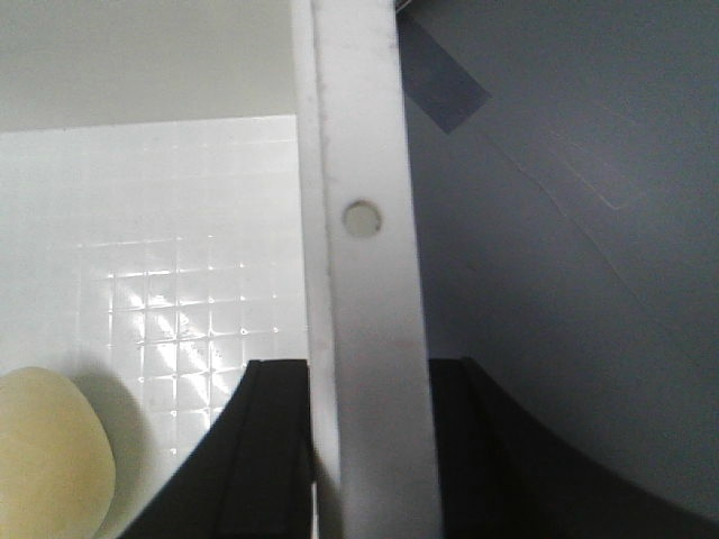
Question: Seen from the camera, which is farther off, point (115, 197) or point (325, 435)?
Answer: point (115, 197)

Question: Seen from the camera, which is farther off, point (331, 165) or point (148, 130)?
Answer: point (148, 130)

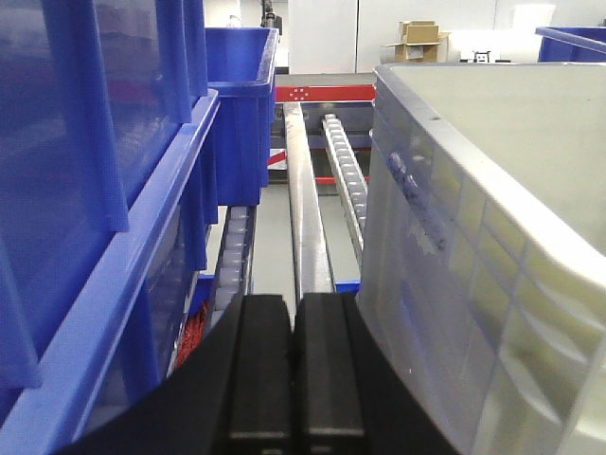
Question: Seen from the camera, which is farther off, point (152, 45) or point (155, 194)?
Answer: point (152, 45)

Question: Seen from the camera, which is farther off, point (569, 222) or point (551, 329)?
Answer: point (569, 222)

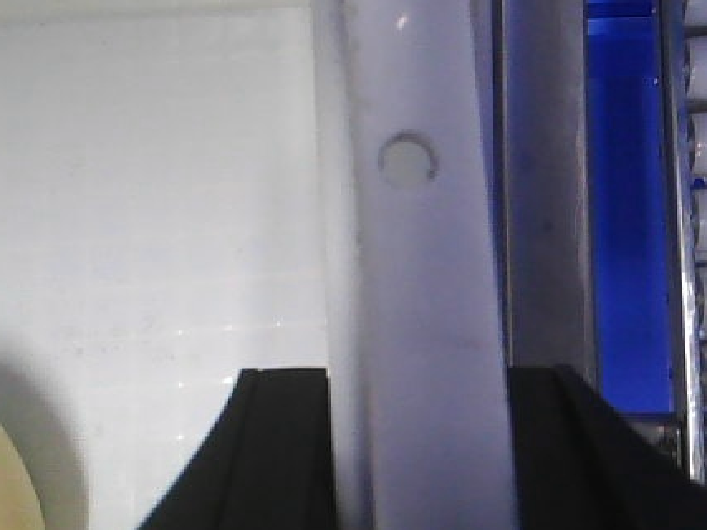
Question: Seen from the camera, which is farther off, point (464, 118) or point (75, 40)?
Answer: point (75, 40)

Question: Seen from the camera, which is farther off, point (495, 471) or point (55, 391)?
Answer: point (55, 391)

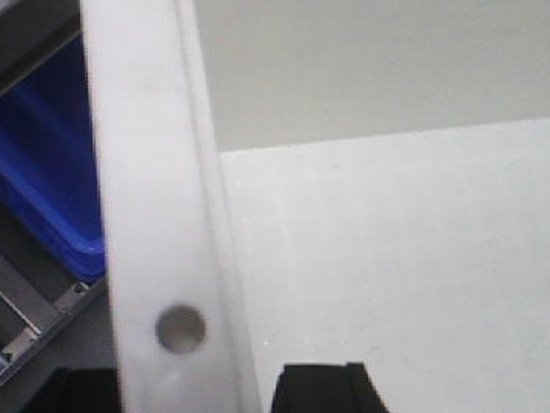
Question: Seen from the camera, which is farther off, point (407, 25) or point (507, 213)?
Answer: point (507, 213)

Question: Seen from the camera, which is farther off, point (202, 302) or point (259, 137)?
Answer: point (259, 137)

